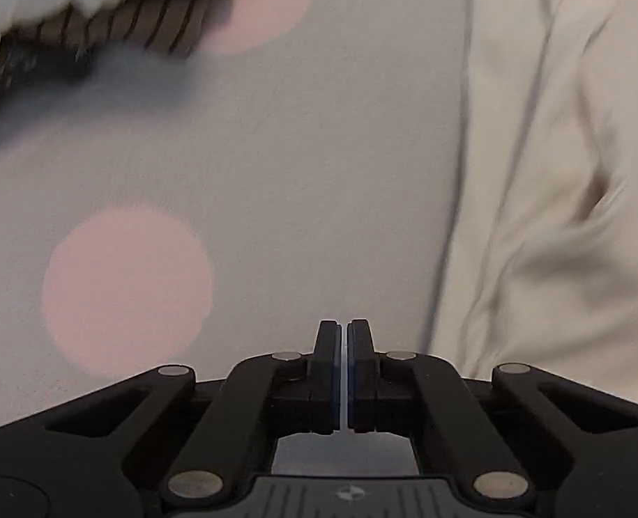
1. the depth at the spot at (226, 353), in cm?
19.5 cm
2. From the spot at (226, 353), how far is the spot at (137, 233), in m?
0.061 m
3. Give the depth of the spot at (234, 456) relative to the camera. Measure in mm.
68 mm
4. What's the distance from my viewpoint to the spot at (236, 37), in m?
0.227 m
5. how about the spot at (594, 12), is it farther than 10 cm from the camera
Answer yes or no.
yes
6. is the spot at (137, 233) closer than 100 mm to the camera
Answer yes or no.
no
